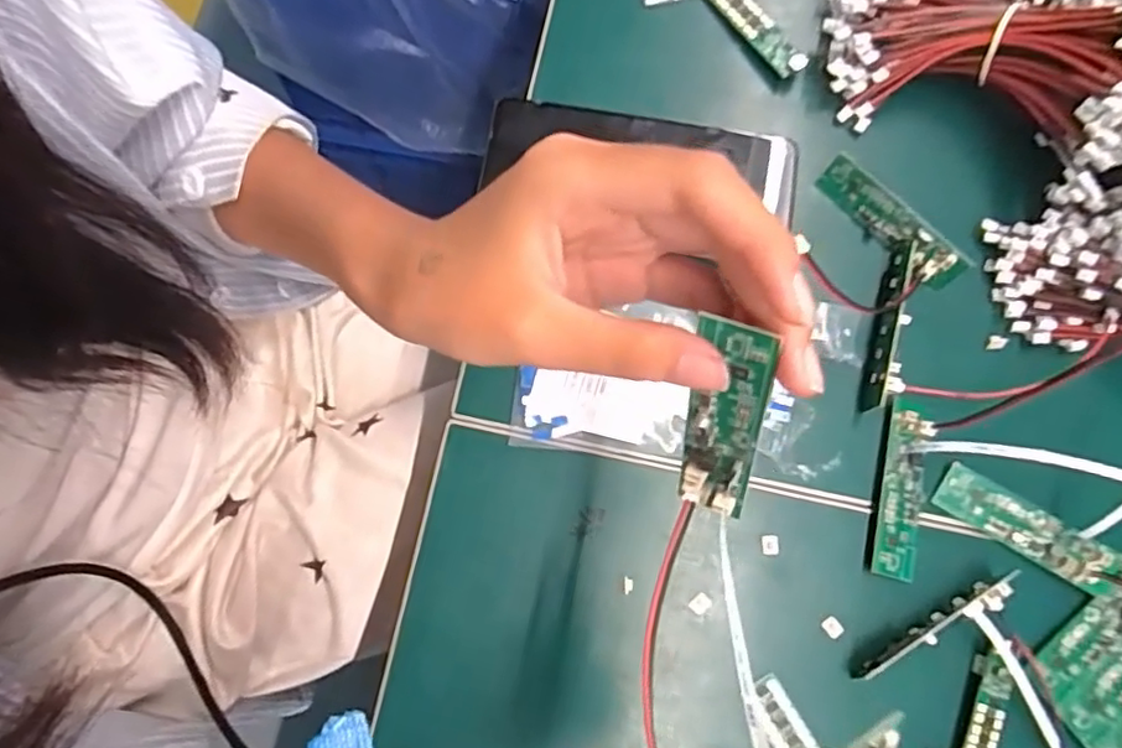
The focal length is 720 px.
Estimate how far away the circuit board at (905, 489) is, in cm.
33.5
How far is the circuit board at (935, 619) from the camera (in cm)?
31.7
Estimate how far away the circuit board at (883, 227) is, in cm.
36.2
